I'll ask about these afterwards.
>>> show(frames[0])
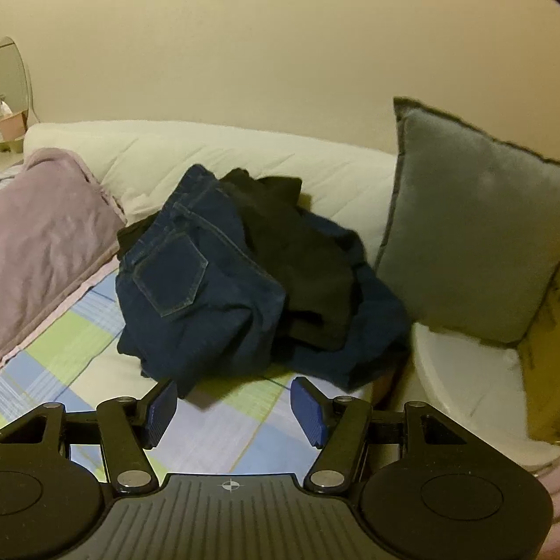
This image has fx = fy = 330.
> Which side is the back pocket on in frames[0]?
Left
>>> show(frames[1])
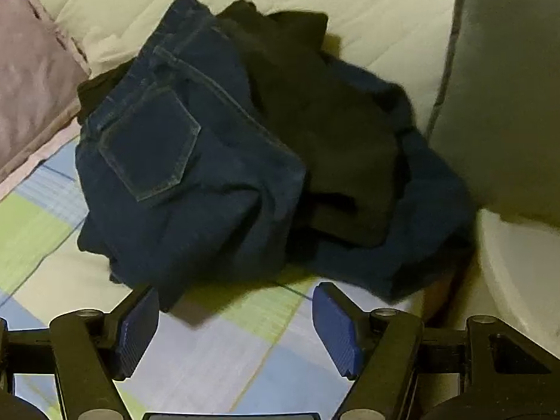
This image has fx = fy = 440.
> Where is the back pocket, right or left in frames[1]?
Left
